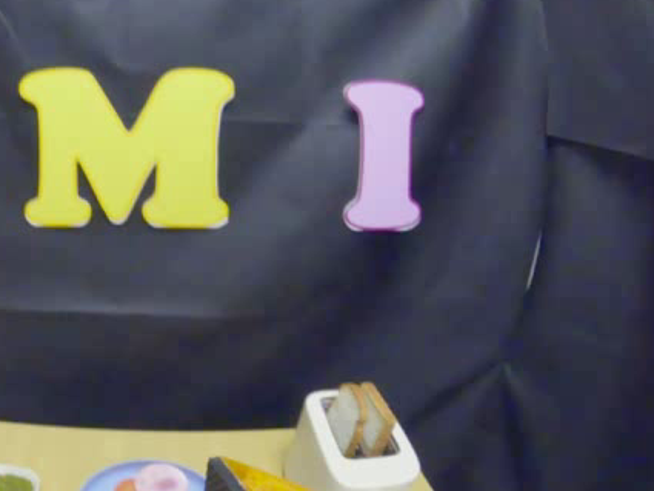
Give me the direct distance from the toaster at <354, 456> to pixel <400, 213>. Give it in millimetres.
509 mm.
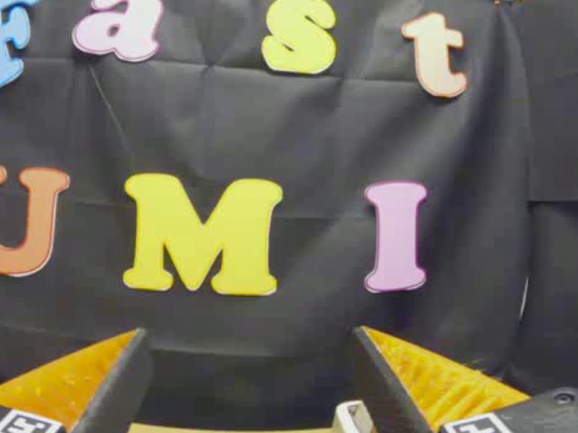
Give me the direct distance from pixel <11, 179> to pixel <3, 119>. Give it in millimetres.
169 mm.
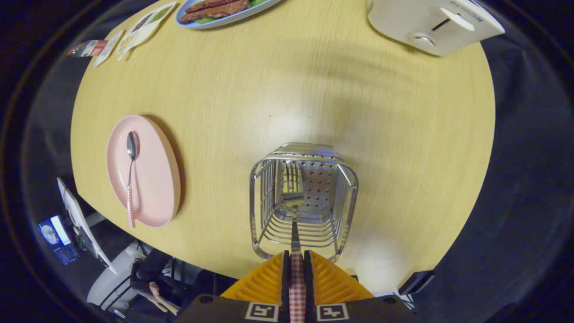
Give me the direct distance from the pink round plate at <159, 182> to pixel <418, 106>. Give it in millimetres.
418 mm.
